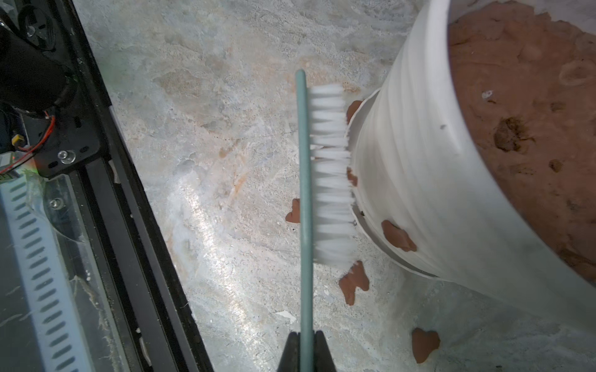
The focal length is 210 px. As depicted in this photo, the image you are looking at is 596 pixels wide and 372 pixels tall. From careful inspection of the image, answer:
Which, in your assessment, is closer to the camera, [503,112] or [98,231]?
[503,112]

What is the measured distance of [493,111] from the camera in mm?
127

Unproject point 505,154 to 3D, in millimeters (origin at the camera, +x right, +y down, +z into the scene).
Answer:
(121, -16, 124)

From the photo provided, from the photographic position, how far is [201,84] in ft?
0.895

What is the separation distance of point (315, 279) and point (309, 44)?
0.936ft

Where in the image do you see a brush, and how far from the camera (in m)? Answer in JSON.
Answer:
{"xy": [304, 192], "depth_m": 0.088}

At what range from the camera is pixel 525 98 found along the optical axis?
0.127 meters

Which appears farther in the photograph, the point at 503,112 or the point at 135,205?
the point at 135,205

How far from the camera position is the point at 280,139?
0.840ft

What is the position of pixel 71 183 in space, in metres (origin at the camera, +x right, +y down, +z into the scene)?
(-0.269, -0.001, 0.244)

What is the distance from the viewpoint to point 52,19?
0.281m

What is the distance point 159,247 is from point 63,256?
101 mm

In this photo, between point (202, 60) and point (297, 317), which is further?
point (202, 60)

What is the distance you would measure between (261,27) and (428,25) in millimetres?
276

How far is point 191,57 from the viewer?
0.281m

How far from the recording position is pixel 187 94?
0.885 ft

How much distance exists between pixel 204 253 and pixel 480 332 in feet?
1.026

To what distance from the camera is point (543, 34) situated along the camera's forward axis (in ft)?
0.417
